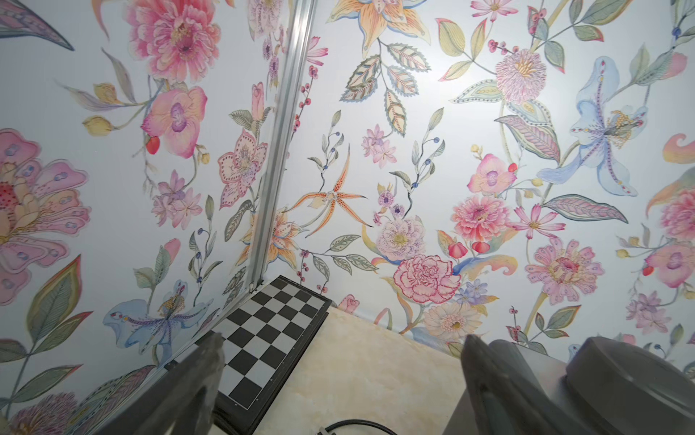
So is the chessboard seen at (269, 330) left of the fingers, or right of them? left
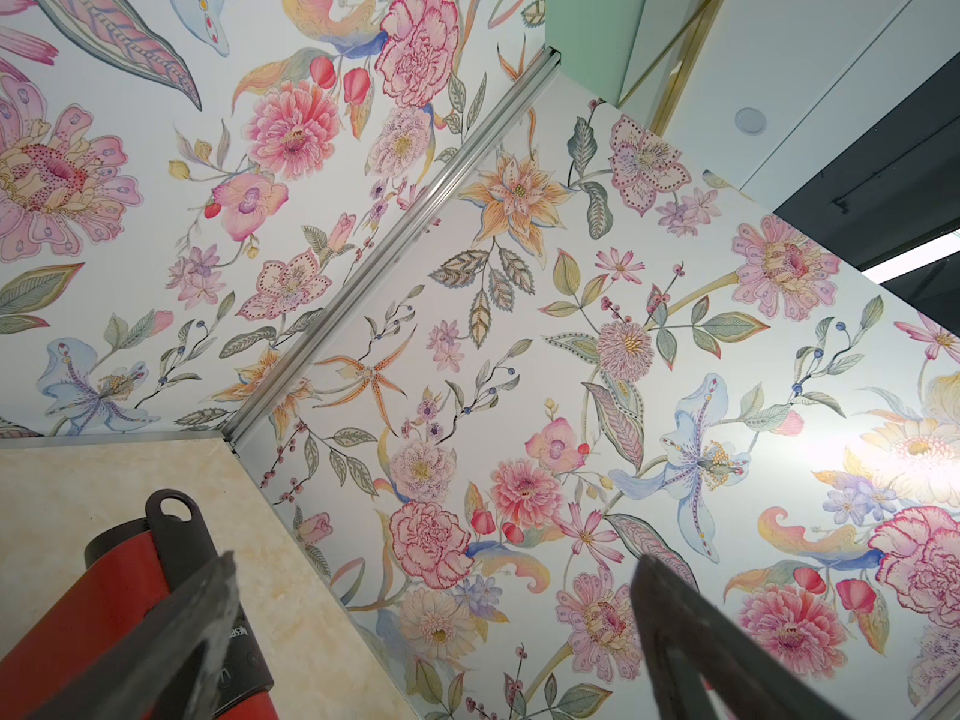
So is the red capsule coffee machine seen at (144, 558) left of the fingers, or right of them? left
